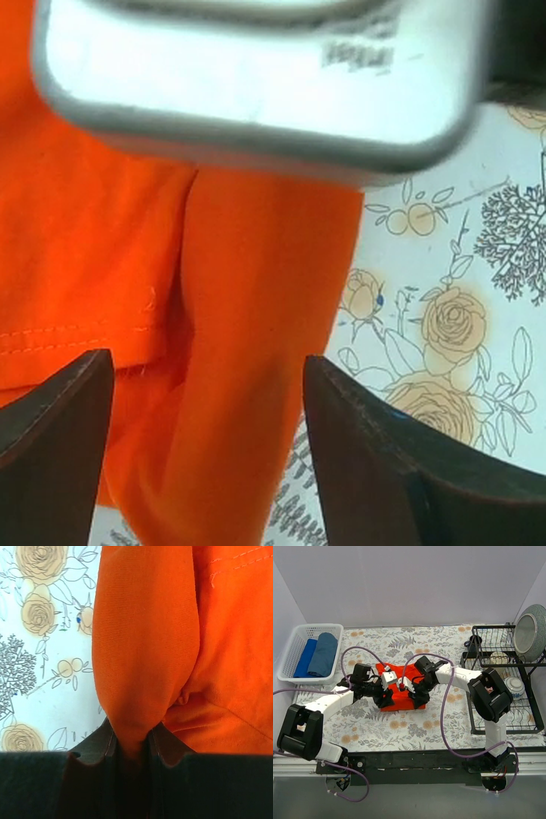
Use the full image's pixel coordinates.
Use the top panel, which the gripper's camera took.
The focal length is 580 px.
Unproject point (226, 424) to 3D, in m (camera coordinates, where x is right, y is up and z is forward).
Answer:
(-0.013, -0.043, 0.164)

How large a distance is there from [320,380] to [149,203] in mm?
96

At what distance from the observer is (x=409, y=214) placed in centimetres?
23.3

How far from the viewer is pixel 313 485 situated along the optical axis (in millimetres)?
215

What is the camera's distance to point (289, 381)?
170mm

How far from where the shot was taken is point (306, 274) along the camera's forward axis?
16.7 cm

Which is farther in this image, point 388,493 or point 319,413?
point 319,413

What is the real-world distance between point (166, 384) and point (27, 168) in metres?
0.088

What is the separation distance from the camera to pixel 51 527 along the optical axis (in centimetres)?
9.2

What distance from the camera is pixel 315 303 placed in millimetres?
171

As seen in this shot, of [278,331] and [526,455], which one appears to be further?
[526,455]

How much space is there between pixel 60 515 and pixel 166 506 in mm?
75

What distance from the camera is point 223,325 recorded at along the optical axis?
0.540ft

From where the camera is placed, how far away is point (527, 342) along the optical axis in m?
0.239

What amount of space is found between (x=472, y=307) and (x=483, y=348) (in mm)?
16

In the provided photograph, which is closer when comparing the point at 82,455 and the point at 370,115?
the point at 370,115

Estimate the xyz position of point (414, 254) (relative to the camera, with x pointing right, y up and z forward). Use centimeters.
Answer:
(5.4, 0.7, 23.2)
